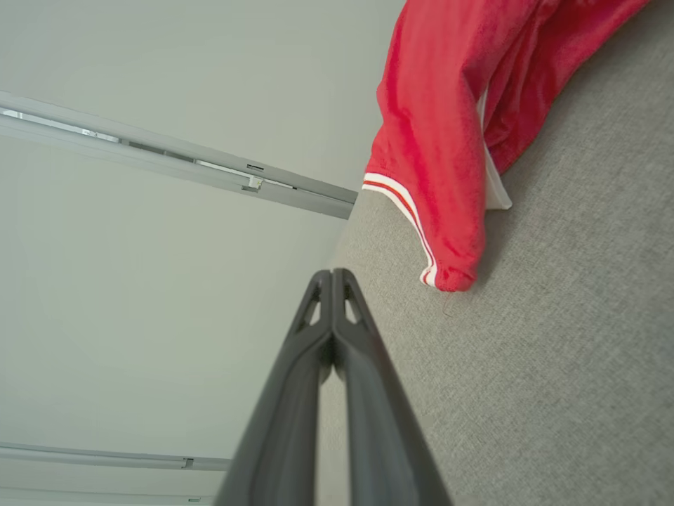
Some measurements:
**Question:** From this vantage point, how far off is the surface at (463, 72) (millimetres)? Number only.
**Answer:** 144

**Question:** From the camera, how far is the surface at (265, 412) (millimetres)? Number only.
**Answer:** 61

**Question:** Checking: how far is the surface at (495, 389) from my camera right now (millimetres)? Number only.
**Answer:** 167

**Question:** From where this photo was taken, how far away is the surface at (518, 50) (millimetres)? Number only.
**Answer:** 145

